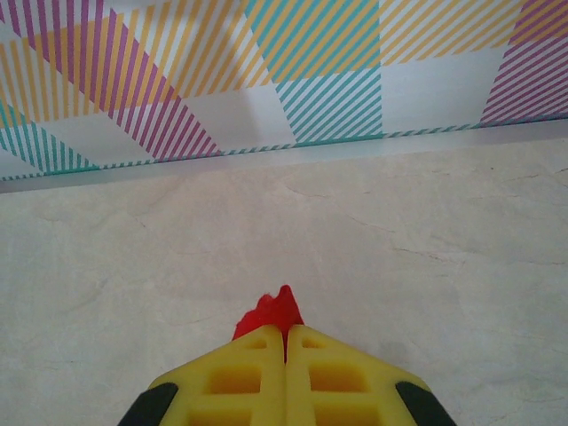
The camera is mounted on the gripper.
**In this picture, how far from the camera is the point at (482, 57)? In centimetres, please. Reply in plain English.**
The distance between the lens and the point at (482, 57) is 26 cm.

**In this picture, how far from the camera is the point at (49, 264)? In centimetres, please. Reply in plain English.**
The distance between the lens and the point at (49, 264) is 39 cm.

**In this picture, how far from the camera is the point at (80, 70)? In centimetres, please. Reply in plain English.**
The distance between the lens and the point at (80, 70) is 29 cm.

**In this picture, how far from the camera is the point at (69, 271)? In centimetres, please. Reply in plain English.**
The distance between the lens and the point at (69, 271) is 38 cm.

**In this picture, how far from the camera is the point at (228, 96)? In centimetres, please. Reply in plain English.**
The distance between the lens and the point at (228, 96) is 31 cm.

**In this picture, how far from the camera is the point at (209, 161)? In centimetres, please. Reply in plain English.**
The distance between the lens and the point at (209, 161) is 39 cm.

